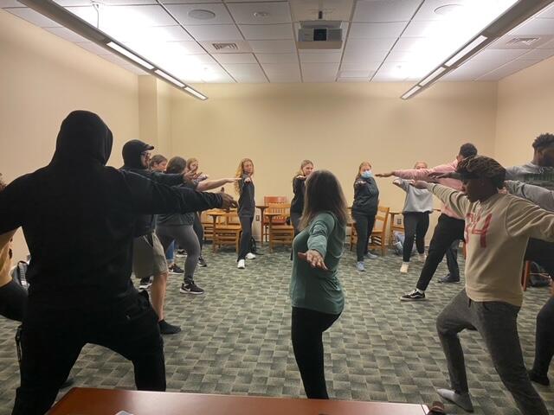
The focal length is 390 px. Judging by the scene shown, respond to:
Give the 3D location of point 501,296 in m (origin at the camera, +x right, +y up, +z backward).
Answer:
(1.07, -0.43, -1.88)

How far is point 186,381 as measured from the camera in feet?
8.59

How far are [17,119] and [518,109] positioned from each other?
7714mm

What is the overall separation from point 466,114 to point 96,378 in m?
7.69

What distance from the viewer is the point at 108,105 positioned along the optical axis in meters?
6.66

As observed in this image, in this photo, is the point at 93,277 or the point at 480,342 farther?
the point at 480,342

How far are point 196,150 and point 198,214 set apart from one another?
2320 mm

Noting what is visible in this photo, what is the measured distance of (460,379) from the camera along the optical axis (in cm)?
232

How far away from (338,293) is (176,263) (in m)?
4.55

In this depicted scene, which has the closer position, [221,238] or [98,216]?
[98,216]

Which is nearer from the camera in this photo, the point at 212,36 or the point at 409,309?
the point at 409,309

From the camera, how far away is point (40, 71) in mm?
5027

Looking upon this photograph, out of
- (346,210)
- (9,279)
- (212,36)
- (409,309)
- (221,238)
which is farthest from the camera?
(221,238)

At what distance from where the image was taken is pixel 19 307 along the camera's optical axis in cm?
242

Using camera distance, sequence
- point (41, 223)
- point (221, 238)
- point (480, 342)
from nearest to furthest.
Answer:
point (41, 223) → point (480, 342) → point (221, 238)

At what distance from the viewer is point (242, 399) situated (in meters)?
1.32

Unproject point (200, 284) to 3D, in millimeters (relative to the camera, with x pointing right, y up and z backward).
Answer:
(-970, -970, -4980)

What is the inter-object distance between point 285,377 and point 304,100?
628cm

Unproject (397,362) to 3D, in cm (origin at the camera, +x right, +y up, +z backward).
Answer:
(90, -116, -293)

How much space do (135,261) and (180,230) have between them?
36.4 inches

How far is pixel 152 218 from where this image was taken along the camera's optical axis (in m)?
3.02

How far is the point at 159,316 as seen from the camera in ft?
11.0

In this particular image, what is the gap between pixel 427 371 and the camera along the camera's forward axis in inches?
110
